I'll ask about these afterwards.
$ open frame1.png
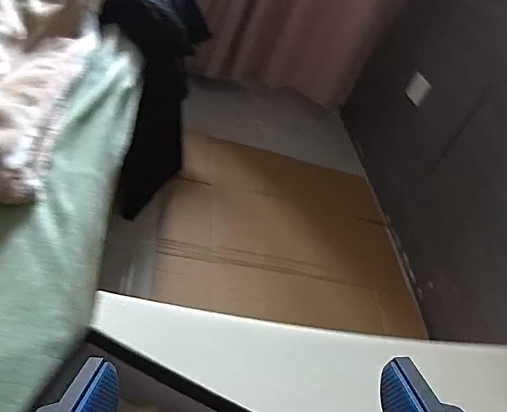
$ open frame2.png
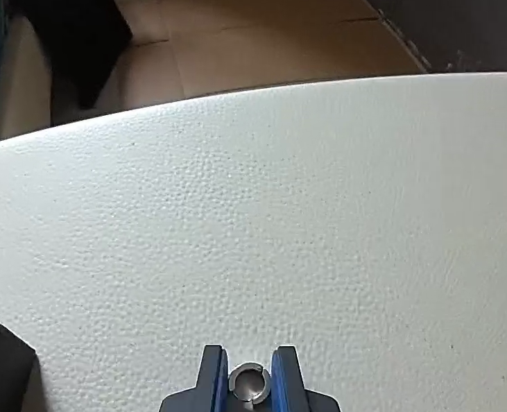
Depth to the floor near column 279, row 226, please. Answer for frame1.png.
110.2 centimeters
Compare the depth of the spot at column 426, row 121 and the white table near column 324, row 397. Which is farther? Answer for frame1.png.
the spot at column 426, row 121
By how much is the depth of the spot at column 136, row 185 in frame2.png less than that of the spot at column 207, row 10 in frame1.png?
119.3 centimeters
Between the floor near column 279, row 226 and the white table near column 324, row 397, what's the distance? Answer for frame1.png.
83.3 centimeters
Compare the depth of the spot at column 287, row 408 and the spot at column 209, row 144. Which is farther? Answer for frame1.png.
the spot at column 209, row 144
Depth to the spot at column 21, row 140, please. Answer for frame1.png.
30.2 centimeters
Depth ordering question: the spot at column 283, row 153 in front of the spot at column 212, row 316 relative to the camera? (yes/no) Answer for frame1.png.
no
